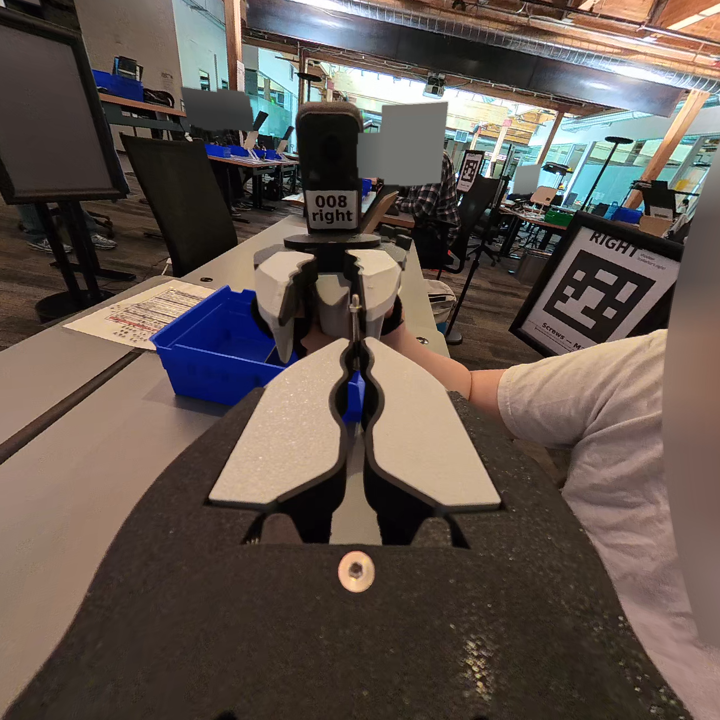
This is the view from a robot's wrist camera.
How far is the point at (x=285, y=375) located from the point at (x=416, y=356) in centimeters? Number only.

30.6

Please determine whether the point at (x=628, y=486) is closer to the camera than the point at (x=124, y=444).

yep

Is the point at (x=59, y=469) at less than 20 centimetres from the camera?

nope

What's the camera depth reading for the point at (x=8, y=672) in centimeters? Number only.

21.5

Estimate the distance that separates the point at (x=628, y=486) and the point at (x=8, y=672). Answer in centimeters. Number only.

53.1

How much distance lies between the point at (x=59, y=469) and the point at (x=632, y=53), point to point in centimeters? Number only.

692.3

